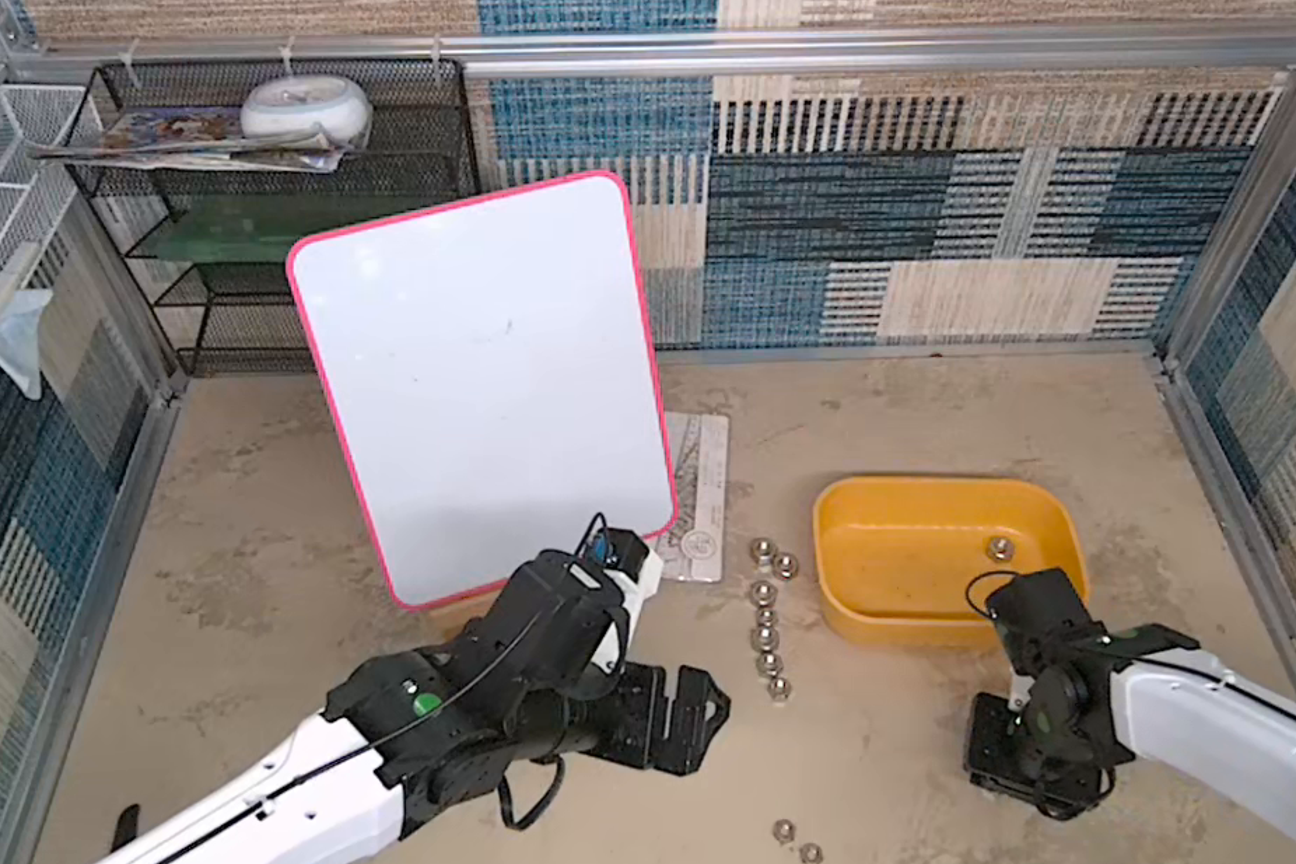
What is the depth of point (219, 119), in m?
0.954
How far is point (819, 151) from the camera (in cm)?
107.1
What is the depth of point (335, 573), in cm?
104.5
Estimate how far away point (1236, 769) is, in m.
0.558
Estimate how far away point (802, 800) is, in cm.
90.0
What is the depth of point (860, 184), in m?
1.103
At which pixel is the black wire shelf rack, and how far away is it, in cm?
(209, 255), 93.9 cm
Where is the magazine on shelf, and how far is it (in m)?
(182, 139), 0.932 m
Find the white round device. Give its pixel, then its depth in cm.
(275, 112), 90.6 cm
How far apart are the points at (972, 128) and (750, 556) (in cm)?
48.0
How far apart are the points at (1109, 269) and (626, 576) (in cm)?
78.6
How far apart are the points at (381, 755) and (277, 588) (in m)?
0.574
